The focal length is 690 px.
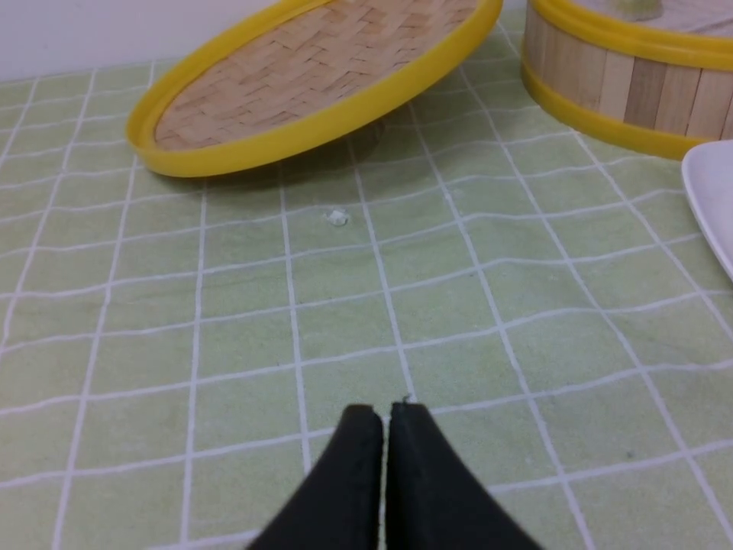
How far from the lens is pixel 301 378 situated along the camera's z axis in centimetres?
30.8

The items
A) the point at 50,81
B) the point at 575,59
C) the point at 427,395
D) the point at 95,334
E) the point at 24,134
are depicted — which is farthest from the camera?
the point at 50,81

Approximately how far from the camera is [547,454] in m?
0.27

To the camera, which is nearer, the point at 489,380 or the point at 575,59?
the point at 489,380

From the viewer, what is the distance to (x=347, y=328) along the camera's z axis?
0.33 metres

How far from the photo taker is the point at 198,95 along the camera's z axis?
51.2 cm

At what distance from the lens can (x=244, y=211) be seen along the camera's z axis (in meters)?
0.41

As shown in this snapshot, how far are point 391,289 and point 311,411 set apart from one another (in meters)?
0.08

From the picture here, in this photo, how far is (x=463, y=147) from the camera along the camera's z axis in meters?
0.44

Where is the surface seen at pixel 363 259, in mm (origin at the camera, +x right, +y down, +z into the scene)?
(-1, -8, 365)

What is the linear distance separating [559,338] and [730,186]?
0.453 ft

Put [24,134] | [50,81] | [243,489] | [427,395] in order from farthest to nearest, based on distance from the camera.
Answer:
[50,81] > [24,134] > [427,395] > [243,489]

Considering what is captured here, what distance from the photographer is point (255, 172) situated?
17.29 inches

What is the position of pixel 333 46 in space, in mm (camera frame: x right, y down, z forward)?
(-24, -169, 512)

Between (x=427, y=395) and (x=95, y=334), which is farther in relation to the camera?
(x=95, y=334)

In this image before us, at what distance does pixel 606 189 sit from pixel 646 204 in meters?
0.03

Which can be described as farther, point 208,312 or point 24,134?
point 24,134

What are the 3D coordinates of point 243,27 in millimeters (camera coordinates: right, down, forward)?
(-97, -197, 553)

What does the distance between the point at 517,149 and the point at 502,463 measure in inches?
9.02

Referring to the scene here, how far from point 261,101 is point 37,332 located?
0.23m

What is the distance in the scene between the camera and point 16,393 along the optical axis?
1.032 feet

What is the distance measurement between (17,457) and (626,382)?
25.5 centimetres

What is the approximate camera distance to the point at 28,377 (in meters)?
0.32
